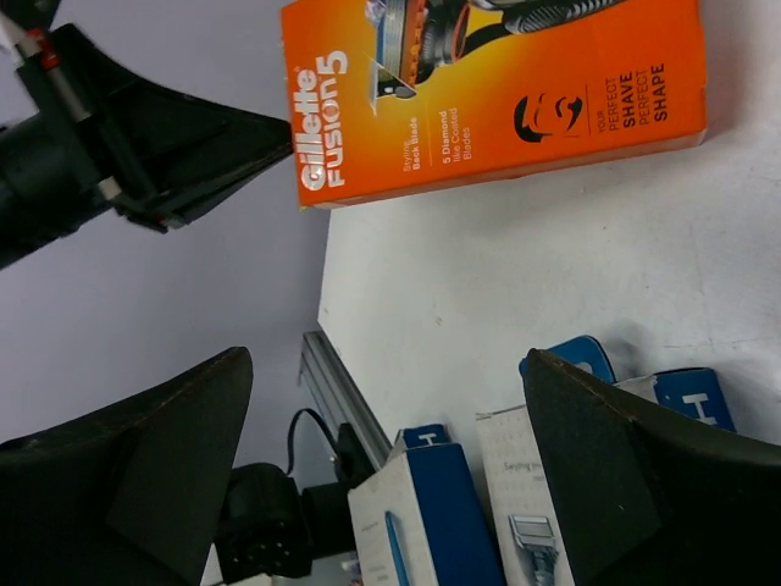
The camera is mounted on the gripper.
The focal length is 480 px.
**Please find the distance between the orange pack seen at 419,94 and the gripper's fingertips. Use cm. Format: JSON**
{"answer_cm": 12.0}

